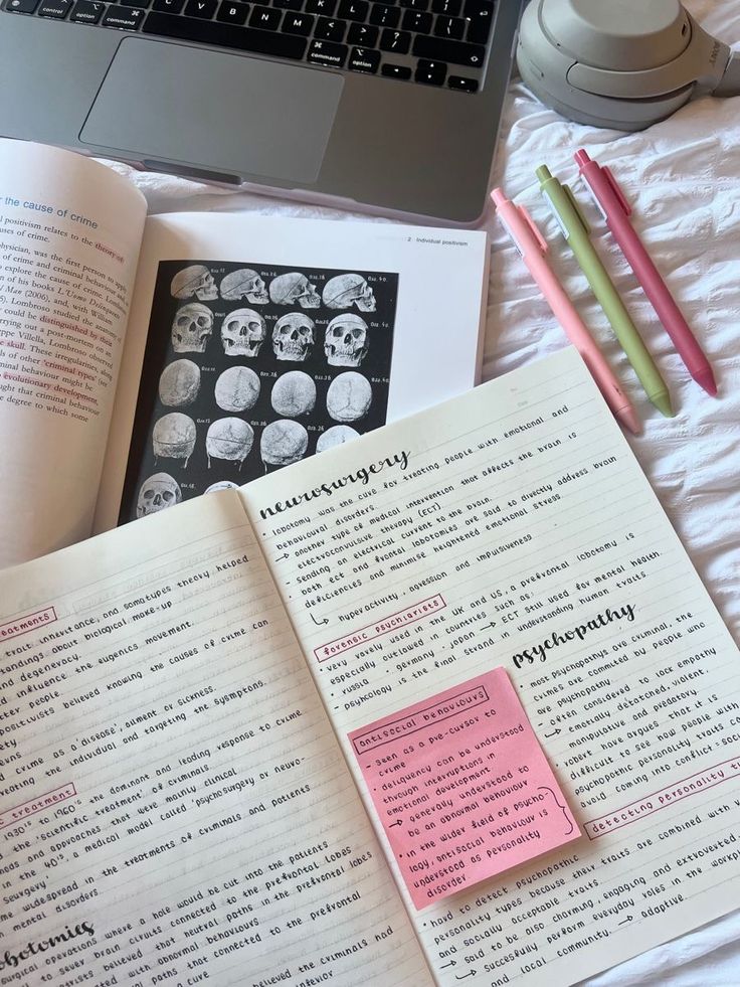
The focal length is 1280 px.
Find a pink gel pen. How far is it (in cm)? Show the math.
Pixel: (643, 267)
Endpoints: (581, 150), (714, 395)
Size in pixels = √((714 - 581)² + (395 - 150)²) = 279 px
Physical size ≈ 13.2 cm
Depth = focal length × physical size / size in pixels = 1280 × 13.2 / 279 = 60.6 cm
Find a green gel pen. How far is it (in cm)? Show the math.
Pixel: (603, 286)
Endpoints: (541, 165), (670, 417)
Size in pixels = √((670 - 541)² + (417 - 165)²) = 283 px
Physical size ≈ 13.3 cm
Depth = focal length × physical size / size in pixels = 1280 × 13.3 / 283 = 60.2 cm
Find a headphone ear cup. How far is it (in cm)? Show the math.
Pixel: (595, 103)
Endpoints: (523, 80), (670, 115)
Size in pixels = √((670 - 523)² + (115 - 80)²) = 151 px
Physical size ≈ 7.4 cm
Depth = focal length × physical size / size in pixels = 1280 × 7.4 / 151 = 62.7 cm
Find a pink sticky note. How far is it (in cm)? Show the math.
Pixel: (461, 787)
Endpoints: (431, 696), (492, 875)
Size in pixels = √((492 - 431)² + (875 - 696)²) = 189 px
Physical size ≈ 8.1 cm
Depth = focal length × physical size / size in pixels = 1280 × 8.1 / 189 = 54.9 cm
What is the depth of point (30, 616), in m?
0.56
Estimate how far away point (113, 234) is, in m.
0.61
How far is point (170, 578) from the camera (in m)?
0.57
